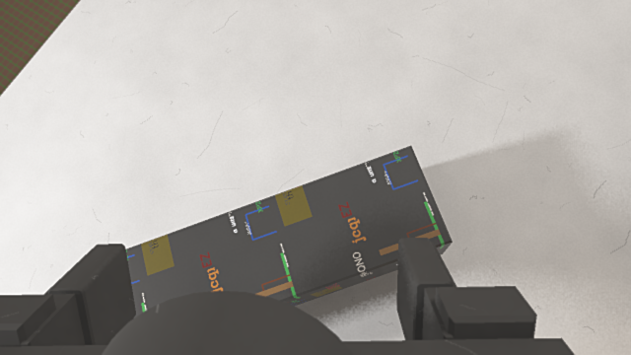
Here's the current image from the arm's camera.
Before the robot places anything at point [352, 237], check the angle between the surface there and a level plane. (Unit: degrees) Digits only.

0

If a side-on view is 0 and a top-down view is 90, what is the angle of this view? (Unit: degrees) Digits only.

71

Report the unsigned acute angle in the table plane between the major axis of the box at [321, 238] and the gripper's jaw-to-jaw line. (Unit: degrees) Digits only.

17

